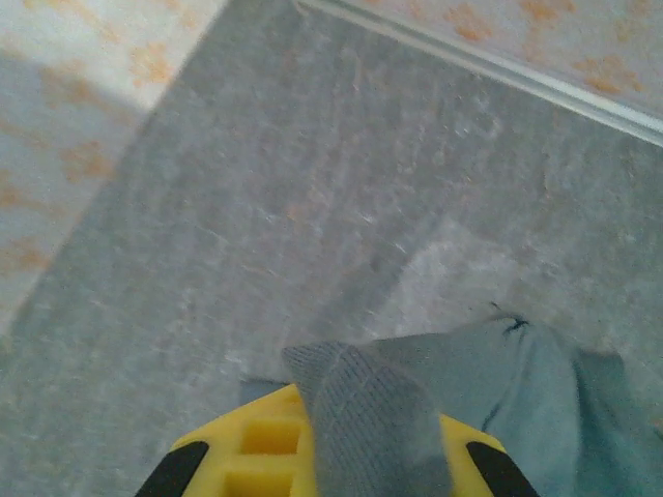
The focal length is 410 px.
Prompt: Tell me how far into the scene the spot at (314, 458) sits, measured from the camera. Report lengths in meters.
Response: approx. 0.060 m

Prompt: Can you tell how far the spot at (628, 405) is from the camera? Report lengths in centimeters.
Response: approx. 27.2 cm

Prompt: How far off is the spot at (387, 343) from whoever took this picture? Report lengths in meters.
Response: approx. 0.340 m

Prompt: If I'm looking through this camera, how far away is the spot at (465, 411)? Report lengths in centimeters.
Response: approx. 28.5 cm

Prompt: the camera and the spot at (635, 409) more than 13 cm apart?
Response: yes

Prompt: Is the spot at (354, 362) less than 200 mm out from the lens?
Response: yes

